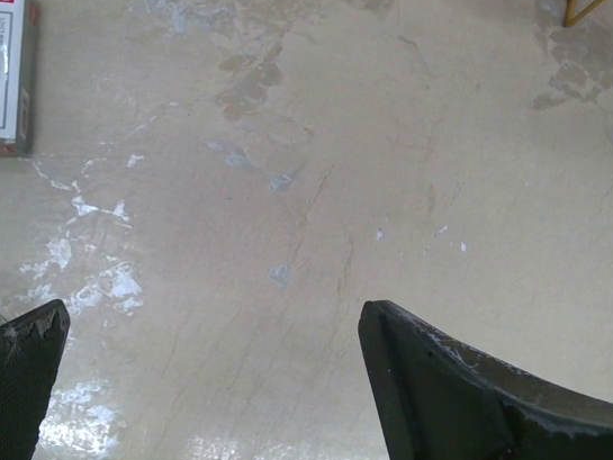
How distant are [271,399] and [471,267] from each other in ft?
0.62

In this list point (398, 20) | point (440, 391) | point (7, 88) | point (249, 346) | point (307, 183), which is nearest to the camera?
point (440, 391)

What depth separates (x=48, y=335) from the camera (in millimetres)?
124

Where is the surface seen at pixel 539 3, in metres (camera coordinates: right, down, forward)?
(0.203, -0.199, 0.449)

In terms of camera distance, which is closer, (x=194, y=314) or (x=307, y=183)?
(x=194, y=314)

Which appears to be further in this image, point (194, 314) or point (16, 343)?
point (194, 314)

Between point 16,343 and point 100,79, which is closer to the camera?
point 16,343

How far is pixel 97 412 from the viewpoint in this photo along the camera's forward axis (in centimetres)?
31.0

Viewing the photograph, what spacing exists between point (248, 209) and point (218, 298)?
0.07m

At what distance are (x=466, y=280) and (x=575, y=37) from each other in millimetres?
245

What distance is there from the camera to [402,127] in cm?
39.7

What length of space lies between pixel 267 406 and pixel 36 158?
23.9 cm

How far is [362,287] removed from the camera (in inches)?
14.67

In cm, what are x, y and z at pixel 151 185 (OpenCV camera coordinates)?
(-11.2, -3.2, 33.7)

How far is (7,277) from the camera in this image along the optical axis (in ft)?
0.99

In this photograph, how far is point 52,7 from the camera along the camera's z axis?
33.0 centimetres

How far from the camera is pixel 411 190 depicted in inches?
15.47

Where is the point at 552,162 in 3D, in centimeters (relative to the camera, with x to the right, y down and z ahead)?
(20.6, -5.7, 43.2)

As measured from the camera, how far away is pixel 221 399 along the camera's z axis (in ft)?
1.10

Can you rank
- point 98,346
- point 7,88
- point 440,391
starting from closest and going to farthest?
1. point 440,391
2. point 7,88
3. point 98,346

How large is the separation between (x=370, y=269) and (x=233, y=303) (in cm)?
10.8

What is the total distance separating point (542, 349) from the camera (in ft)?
1.34

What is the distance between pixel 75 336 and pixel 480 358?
0.937 ft
